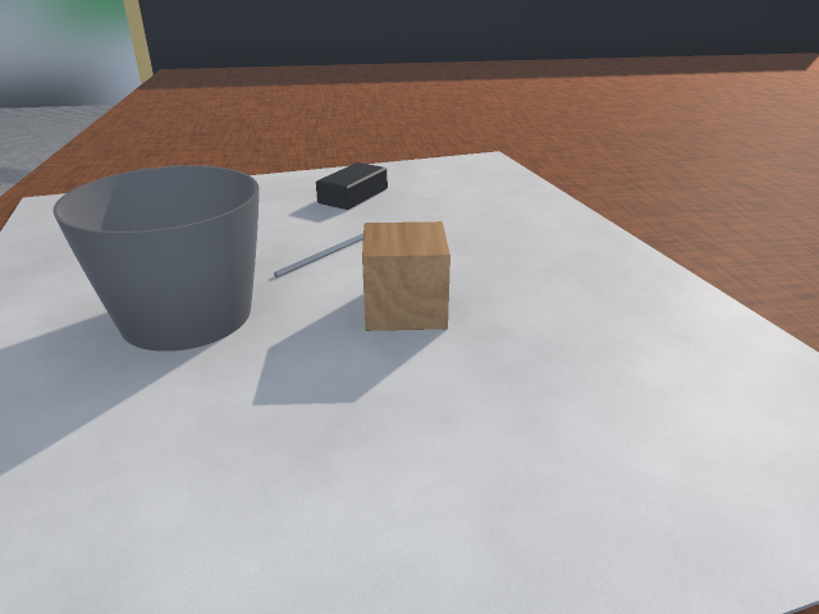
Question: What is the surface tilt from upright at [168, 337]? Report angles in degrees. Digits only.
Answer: 12

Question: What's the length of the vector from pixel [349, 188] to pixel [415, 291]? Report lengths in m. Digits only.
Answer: 0.152

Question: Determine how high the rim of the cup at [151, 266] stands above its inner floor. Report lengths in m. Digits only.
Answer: 0.051

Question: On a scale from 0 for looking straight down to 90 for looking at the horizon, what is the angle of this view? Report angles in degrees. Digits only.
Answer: 60

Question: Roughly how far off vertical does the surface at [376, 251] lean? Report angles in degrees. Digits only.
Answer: 88

